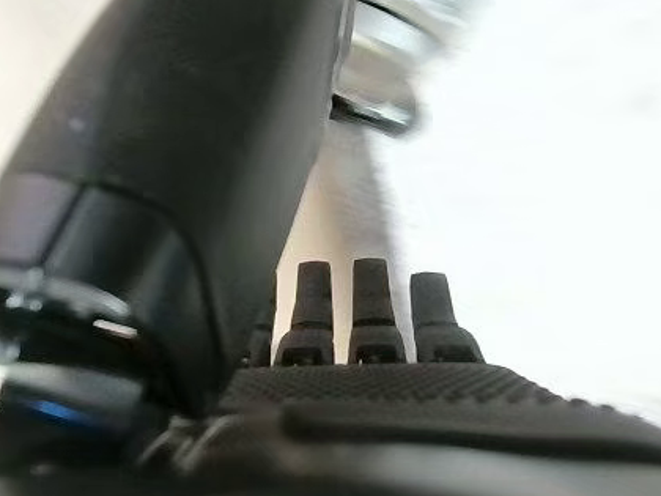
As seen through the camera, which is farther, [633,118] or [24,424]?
[633,118]

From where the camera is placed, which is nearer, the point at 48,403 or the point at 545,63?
the point at 48,403

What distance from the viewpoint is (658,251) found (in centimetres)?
59.0

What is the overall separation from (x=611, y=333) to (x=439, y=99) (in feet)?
1.19

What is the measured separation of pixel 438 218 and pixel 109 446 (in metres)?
0.60

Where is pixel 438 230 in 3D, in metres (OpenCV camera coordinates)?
(0.140, -0.023, 0.630)

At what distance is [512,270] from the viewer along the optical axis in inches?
24.55

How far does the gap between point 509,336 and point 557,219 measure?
6.37 inches

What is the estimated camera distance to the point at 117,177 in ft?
0.17

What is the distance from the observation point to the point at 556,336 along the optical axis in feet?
2.07

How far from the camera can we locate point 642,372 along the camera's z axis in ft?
2.04

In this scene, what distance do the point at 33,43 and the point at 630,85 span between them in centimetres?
59.4

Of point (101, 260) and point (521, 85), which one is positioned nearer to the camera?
point (101, 260)

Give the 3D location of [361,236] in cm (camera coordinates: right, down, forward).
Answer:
(4.1, -1.5, 64.8)

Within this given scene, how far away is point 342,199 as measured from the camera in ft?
2.11

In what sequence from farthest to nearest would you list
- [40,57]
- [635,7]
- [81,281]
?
[635,7], [40,57], [81,281]

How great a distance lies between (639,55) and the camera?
1.821 feet

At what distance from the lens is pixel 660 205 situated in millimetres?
581

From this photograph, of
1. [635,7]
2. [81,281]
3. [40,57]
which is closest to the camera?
[81,281]

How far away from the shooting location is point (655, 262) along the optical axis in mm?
593

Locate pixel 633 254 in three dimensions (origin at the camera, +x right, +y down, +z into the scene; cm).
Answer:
(36.3, 0.7, 59.6)

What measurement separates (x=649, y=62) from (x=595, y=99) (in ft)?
0.21
